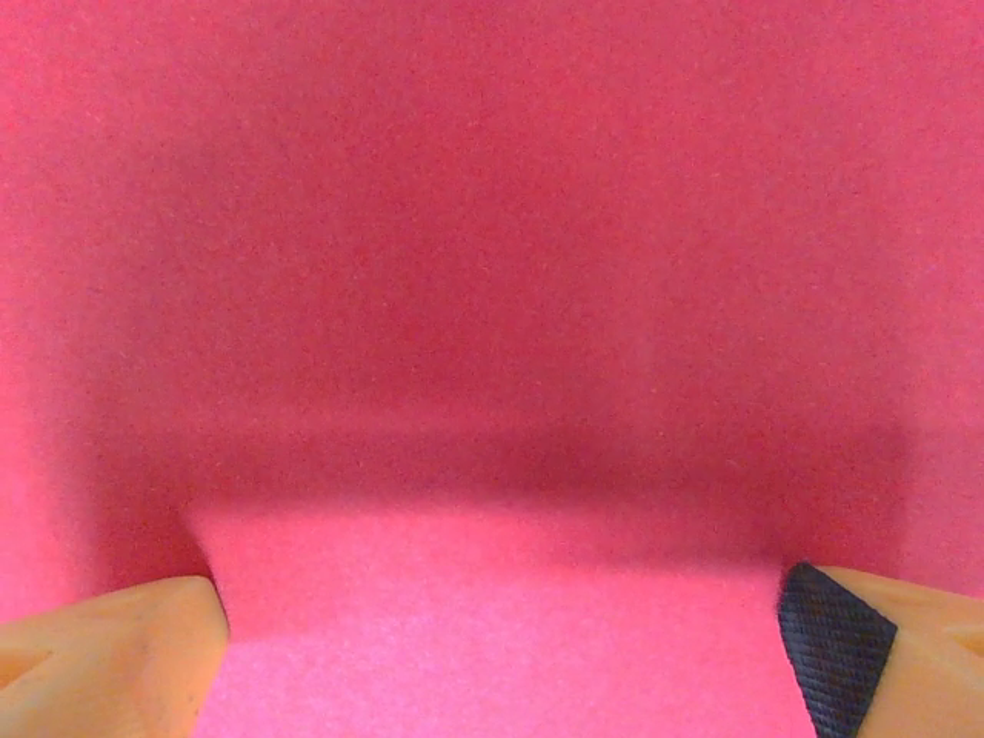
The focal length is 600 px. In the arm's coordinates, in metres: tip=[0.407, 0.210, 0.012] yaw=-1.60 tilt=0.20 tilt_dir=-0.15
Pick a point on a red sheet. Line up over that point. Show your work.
Red sheet: at (483, 331)
Where the gripper would land: (504, 597)
Offset right in the picture ≈ -0.002 m
Offset up in the picture ≈ 0.042 m
Picture right, in the arm's axes = (cos(yaw), sin(yaw)) = (cos(-1.60), sin(-1.60)) = (-0.029, -1.000)
Picture up, in the arm's axes = (-sin(yaw), cos(yaw)) = (1.000, -0.029)
Move = offset right · picture right + offset up · picture up = -0.002 · (-0.029, -1.000) + 0.042 · (1.000, -0.029) = (0.042, 0.001) m
Target = tip + move = (0.407, 0.210) + (0.042, 0.001) = (0.449, 0.211) m
Length of the move = √(0.042² + 0.001²) = 0.042 m
Lined up before moving (within 0.02 m)? 0.042 ≥ 0.02, so no
